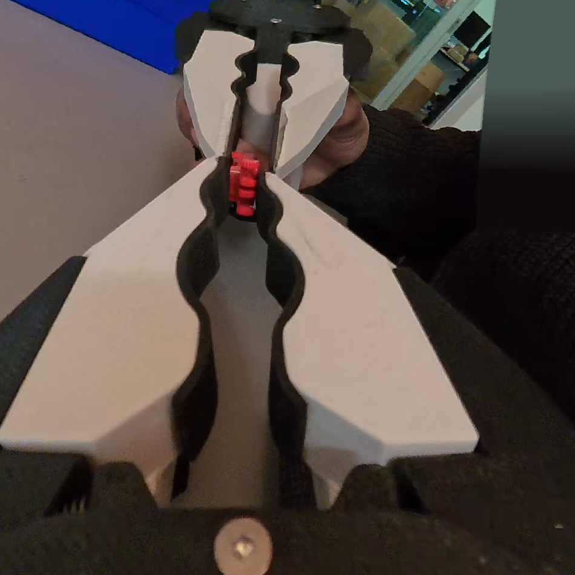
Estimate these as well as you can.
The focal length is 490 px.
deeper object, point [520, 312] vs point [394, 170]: Point [394, 170].
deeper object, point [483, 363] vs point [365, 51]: Point [365, 51].
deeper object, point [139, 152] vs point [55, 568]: Point [139, 152].
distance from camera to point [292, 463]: 23.0 cm.
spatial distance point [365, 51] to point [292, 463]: 18.8 cm.
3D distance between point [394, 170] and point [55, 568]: 34.9 cm.
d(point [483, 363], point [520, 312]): 17.0 cm.
